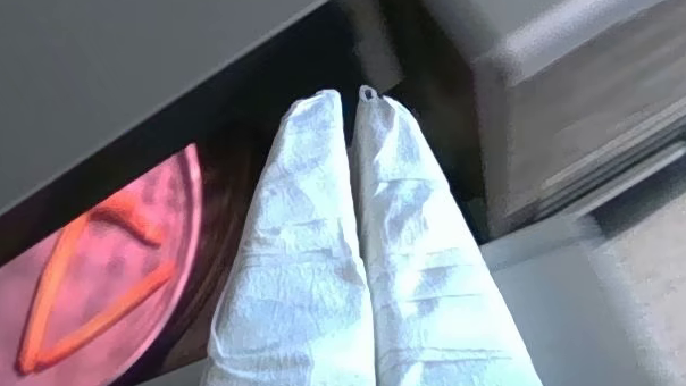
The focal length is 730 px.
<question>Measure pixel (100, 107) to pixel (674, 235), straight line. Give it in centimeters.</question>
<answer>I'd say 33.2cm.</answer>
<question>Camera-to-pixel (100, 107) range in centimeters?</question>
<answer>It's roughly 13.9cm from the lens.</answer>
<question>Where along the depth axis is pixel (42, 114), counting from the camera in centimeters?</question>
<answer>Roughly 14.0cm from the viewpoint.</answer>
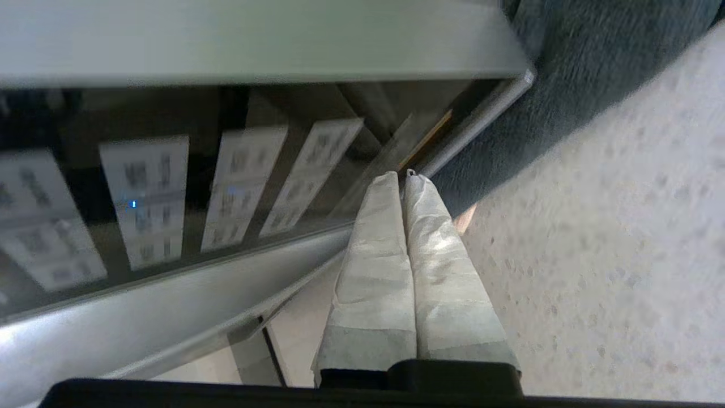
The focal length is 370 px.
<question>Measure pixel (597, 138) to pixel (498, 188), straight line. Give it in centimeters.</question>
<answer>I'd say 4.3cm.</answer>
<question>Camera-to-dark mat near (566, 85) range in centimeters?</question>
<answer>It's roughly 12.1cm from the lens.</answer>
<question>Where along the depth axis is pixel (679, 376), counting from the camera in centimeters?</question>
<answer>Roughly 11.7cm from the viewpoint.</answer>
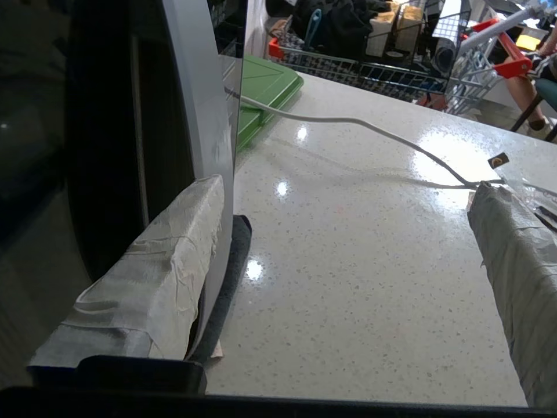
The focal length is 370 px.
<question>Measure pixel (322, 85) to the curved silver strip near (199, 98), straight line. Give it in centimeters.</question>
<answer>I'd say 59.7cm.</answer>
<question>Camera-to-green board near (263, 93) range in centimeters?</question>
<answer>It's roughly 57.2cm from the lens.</answer>
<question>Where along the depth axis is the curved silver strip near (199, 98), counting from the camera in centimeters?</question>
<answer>Roughly 11.5cm from the viewpoint.</answer>
